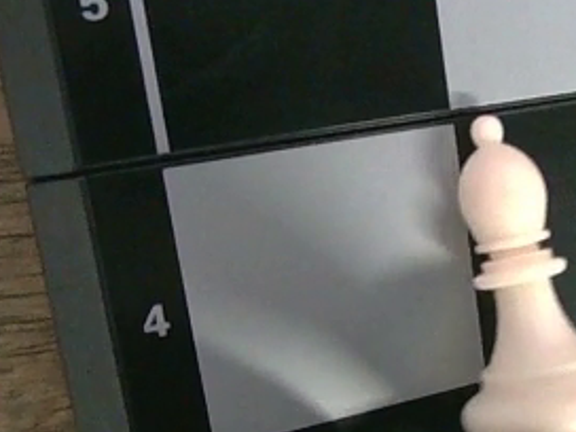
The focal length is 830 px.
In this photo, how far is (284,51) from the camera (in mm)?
91

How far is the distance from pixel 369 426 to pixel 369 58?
43mm

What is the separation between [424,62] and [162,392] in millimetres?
47

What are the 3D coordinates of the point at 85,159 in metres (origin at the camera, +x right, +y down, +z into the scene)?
(-0.020, -0.006, 0.090)

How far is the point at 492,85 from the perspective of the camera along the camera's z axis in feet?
0.31

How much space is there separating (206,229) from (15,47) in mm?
26

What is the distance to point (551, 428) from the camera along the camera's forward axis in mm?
86

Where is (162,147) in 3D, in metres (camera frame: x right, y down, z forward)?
(-0.013, -0.007, 0.091)

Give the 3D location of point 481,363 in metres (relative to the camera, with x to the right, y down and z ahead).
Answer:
(0.024, 0.018, 0.099)

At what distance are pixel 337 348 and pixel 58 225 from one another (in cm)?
3.3

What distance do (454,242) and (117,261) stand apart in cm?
3.7

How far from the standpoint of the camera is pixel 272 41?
0.09 metres

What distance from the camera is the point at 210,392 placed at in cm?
9.4

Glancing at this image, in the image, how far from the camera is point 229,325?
0.308 ft

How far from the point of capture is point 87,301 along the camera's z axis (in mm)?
92

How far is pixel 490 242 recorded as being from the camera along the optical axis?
0.09 meters

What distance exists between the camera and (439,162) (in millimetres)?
95

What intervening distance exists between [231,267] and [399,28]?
32 mm
